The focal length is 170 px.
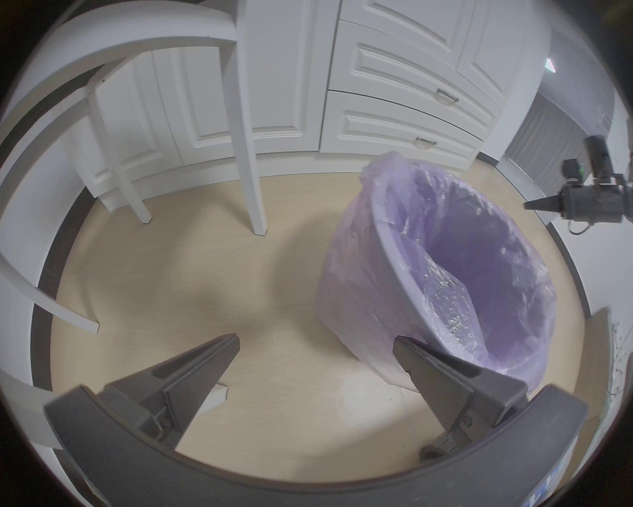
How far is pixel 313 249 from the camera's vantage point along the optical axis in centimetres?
37.8

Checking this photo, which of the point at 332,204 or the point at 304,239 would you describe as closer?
the point at 304,239

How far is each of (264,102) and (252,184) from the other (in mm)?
250

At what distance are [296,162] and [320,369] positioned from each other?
21.14 inches

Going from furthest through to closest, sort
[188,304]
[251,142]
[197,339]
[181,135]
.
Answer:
[181,135]
[188,304]
[197,339]
[251,142]

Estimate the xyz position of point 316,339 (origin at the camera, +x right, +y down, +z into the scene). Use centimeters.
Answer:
(0.1, 14.9, 27.7)

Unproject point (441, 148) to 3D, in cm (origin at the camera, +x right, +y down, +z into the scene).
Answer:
(50.7, -42.3, 52.0)

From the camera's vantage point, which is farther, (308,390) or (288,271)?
(288,271)

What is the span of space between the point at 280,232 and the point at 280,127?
284mm

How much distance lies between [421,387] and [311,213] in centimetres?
42.0

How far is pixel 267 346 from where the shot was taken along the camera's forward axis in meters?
0.262

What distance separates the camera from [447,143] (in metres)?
0.501

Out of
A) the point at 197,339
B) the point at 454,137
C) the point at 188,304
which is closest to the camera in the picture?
the point at 197,339

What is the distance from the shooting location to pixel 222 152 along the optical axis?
39.1 centimetres

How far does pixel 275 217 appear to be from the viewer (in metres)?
0.418

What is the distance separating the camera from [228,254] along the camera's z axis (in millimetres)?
347

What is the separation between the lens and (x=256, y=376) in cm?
23.2

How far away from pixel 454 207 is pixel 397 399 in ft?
1.062

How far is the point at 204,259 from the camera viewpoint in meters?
0.333

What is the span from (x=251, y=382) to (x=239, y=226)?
33.2cm

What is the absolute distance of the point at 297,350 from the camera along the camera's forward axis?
0.865 ft

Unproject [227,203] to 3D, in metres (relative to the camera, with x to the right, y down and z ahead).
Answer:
(-0.241, -0.138, 0.429)

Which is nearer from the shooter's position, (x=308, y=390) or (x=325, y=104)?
(x=308, y=390)
